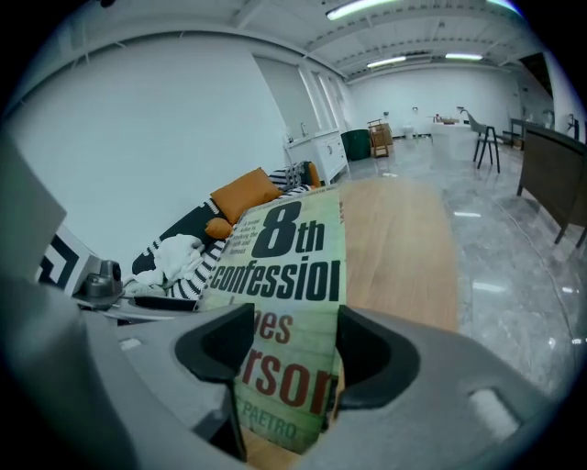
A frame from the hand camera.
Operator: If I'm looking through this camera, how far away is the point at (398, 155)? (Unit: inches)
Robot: Roughly 86.0 in
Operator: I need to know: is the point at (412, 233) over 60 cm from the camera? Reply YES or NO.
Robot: NO
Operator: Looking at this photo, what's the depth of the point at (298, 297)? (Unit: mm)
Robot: Roughly 97 mm
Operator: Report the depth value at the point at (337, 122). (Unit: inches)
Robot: Roughly 119.0 in
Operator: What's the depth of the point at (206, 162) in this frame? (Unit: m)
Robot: Roughly 1.042 m
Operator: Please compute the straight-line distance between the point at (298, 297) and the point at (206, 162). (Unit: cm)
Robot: Roughly 142.4 cm
